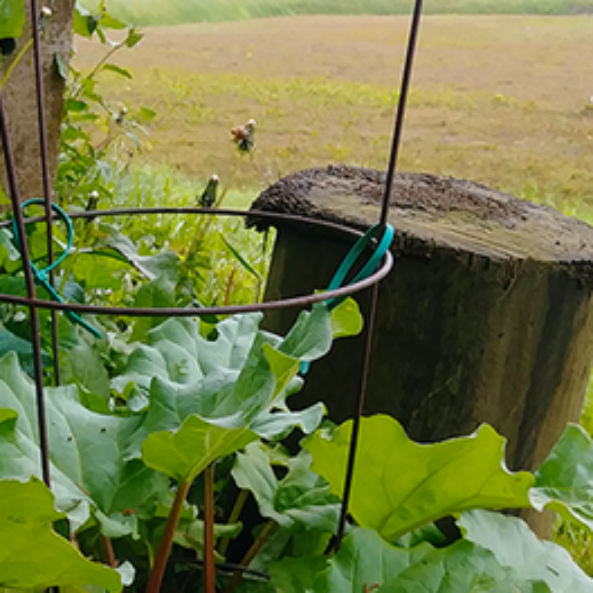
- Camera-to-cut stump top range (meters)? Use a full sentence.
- As far as I can tell, the cut stump top is 1.41 meters from the camera.
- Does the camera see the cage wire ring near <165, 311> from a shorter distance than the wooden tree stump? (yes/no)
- Yes.
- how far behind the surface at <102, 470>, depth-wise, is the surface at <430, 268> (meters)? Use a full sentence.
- The depth of the surface at <430, 268> exceeds that of the surface at <102, 470> by 0.29 meters.
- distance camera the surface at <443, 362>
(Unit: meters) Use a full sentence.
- The surface at <443, 362> has a depth from the camera of 1.34 meters.
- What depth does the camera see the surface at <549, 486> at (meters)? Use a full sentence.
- Along the camera's viewing axis, the surface at <549, 486> is 1.17 meters out.
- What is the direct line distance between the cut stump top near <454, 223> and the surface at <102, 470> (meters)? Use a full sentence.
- Taking depth into account, the cut stump top near <454, 223> and the surface at <102, 470> are 0.52 meters apart.
